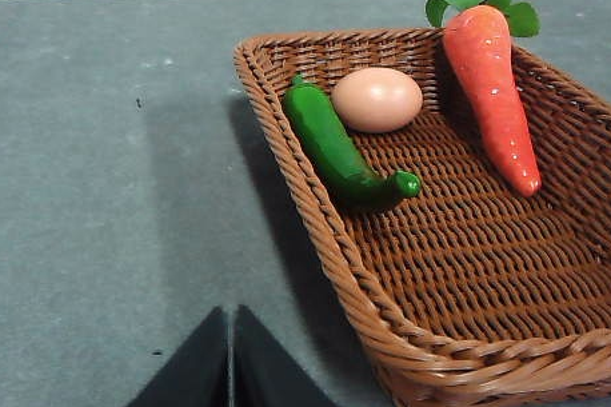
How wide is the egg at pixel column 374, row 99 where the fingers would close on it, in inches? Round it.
2 in

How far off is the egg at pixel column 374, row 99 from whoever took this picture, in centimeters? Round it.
39 cm

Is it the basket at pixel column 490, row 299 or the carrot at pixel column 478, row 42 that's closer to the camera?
the basket

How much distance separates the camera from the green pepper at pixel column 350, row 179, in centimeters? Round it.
32 cm

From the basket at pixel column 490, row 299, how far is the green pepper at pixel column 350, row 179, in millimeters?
87 mm

